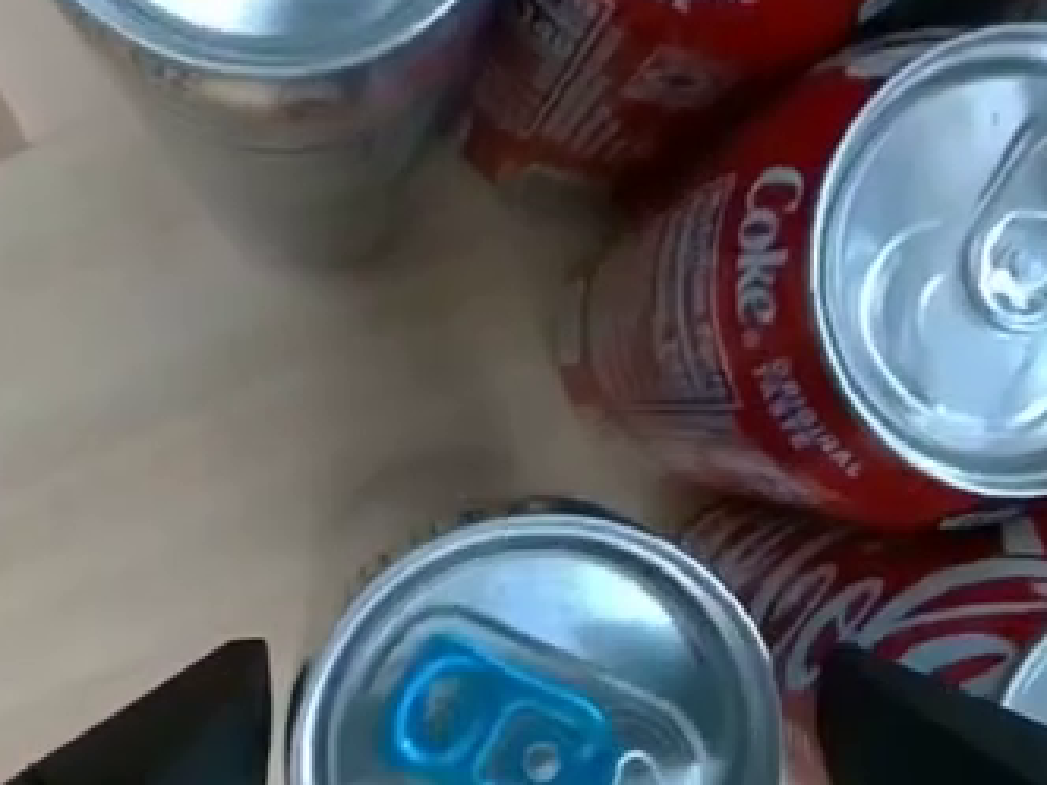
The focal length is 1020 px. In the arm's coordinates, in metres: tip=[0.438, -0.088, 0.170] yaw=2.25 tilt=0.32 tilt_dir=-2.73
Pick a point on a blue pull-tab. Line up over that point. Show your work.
Blue pull-tab: at (528, 739)
Spot straight below the gripper: (571, 681)
Error right in the picture ≈ -0.005 m
Error up in the picture ≈ -0.005 m
Picture right, in the arm's axes = (cos(yaw), sin(yaw)) = (cos(2.25), sin(2.25)) = (-0.628, 0.778)
Picture up, in the arm's axes = (-sin(yaw), cos(yaw)) = (-0.778, -0.628)
Move = error right × picture right + error up × picture up = -0.005 × (-0.628, 0.778) + (-0.005) × (-0.778, -0.628) = (0.007, -0.001) m
Target = tip + move = (0.438, -0.088) + (0.007, -0.001) = (0.445, -0.089) m
Length of the move = √(0.007² + (-0.001)²) = 0.007 m
Lined up before the move (within 0.02 m)? 0.007 < 0.02, so yes
